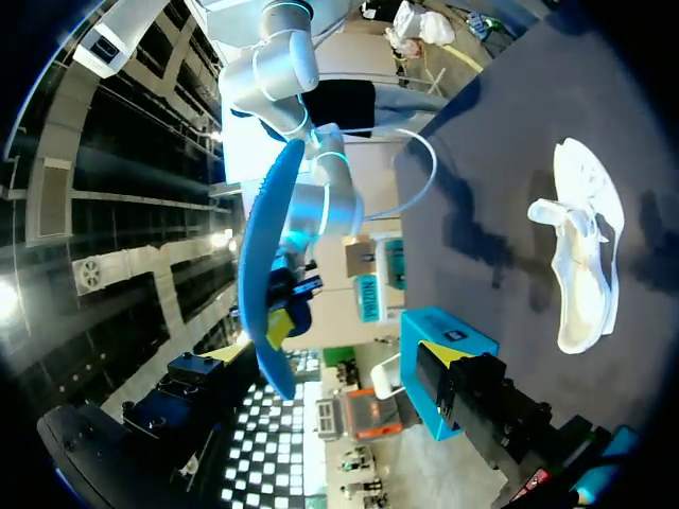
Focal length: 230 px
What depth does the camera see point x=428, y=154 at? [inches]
It's about 26.1 in away.
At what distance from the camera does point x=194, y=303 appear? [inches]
Around 189.5 in.
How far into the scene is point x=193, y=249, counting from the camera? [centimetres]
Around 487.2 cm.
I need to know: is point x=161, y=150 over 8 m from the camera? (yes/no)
no
